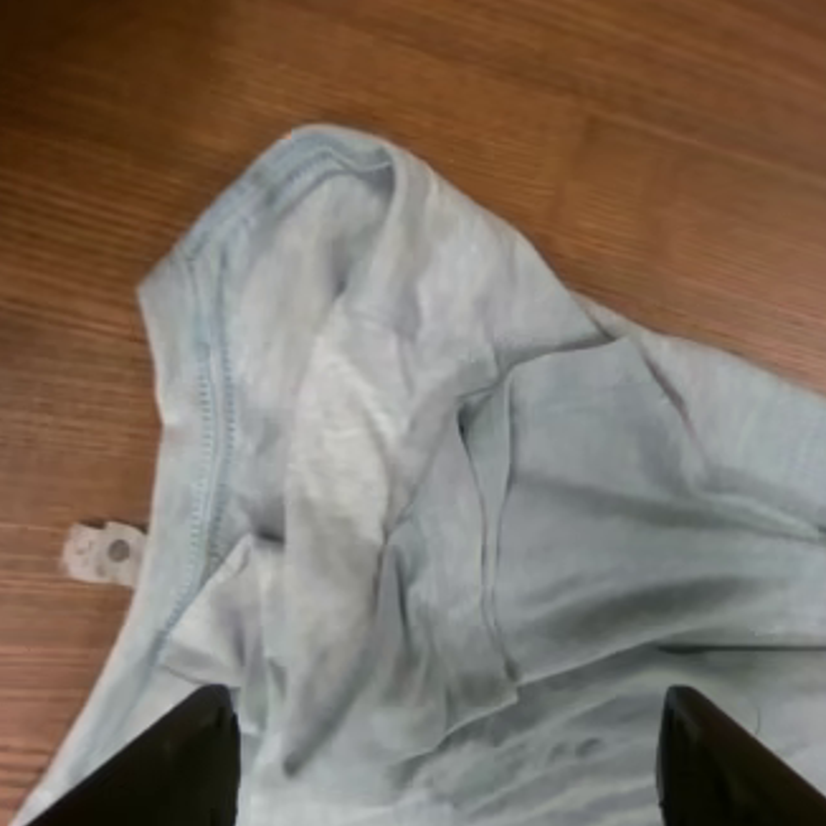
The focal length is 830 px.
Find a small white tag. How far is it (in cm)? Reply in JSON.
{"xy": [102, 558], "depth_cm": 23.6}
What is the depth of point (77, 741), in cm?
24.1
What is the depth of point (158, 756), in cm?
7.4
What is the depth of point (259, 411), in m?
0.242
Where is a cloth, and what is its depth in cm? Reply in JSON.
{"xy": [518, 518], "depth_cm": 27.5}
